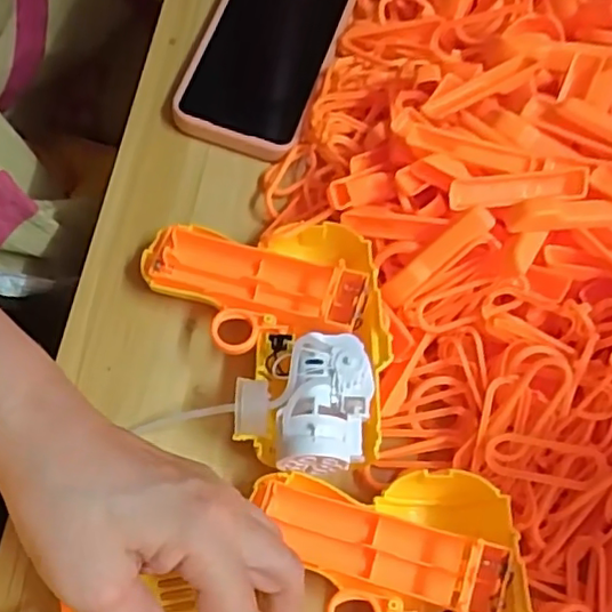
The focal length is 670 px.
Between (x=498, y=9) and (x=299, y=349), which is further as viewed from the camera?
(x=498, y=9)

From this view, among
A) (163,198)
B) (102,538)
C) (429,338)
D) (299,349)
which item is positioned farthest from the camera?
(163,198)

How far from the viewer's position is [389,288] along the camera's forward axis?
1.206 feet

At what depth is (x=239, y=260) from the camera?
1.215 feet

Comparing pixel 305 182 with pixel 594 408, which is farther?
pixel 305 182

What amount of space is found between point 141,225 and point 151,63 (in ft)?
0.412

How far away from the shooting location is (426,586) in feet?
0.994

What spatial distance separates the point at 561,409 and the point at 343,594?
0.138 meters

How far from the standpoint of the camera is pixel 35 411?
0.217m

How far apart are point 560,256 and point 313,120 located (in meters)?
0.155

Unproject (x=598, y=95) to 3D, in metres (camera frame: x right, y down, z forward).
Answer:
(0.138, -0.097, 0.385)

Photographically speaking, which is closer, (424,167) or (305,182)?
(424,167)

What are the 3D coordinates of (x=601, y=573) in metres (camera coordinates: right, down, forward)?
(0.135, 0.126, 0.321)

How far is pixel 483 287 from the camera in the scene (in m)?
0.362

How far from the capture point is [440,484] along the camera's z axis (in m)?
0.324

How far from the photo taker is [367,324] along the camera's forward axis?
1.157 feet

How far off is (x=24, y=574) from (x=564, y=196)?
12.40 inches

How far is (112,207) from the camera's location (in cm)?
40.7

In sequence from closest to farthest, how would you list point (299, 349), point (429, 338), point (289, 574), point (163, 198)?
1. point (289, 574)
2. point (299, 349)
3. point (429, 338)
4. point (163, 198)

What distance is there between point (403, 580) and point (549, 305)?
15.2cm

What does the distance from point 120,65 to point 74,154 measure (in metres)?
0.144

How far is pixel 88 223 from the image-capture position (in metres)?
0.467

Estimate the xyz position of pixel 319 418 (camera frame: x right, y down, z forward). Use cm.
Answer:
(0.5, 5.2, 30.7)
